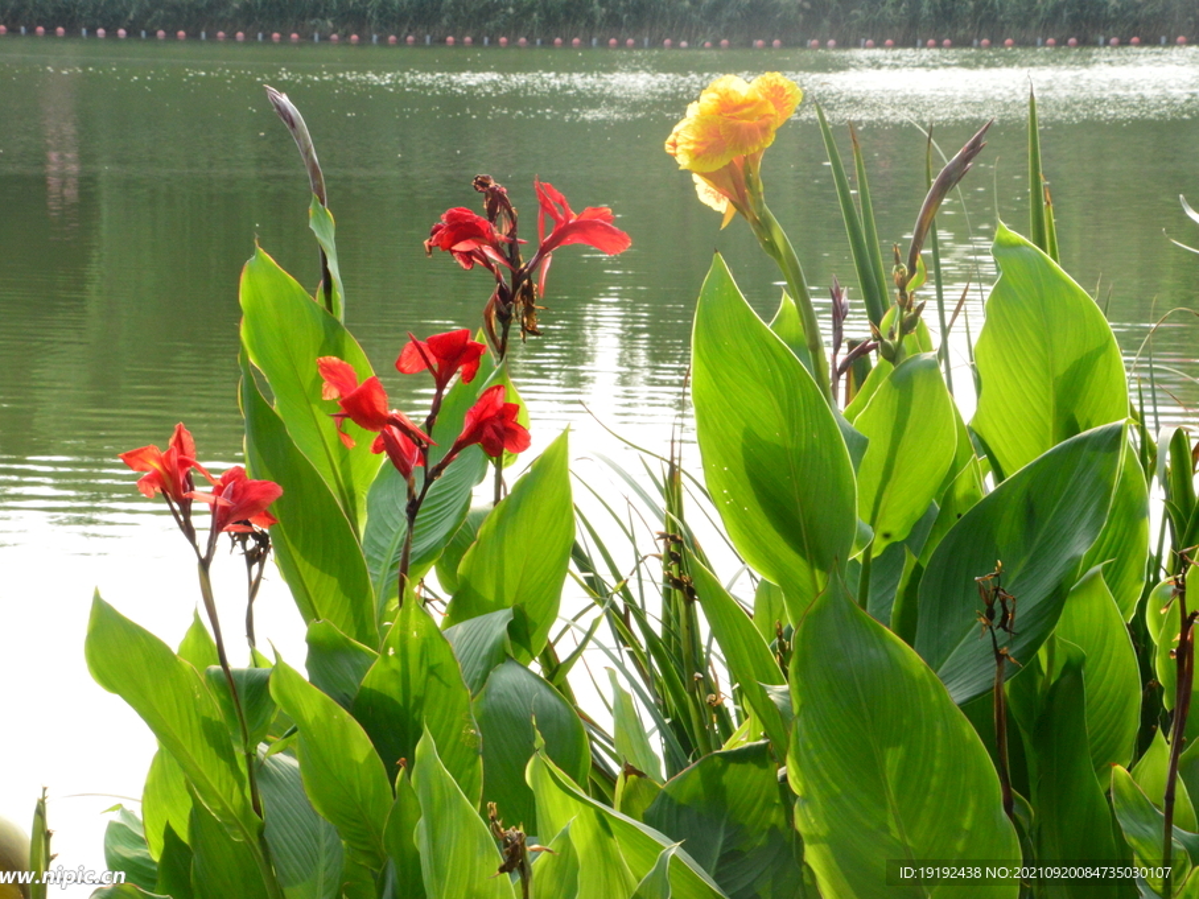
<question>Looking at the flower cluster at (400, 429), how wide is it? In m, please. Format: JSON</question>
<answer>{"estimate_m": 0.19}</answer>
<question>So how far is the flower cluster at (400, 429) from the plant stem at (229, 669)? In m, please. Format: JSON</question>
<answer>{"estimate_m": 0.28}</answer>
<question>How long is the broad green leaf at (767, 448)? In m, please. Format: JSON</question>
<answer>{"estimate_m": 0.33}</answer>
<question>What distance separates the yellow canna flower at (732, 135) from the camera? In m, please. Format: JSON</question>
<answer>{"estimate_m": 1.73}</answer>
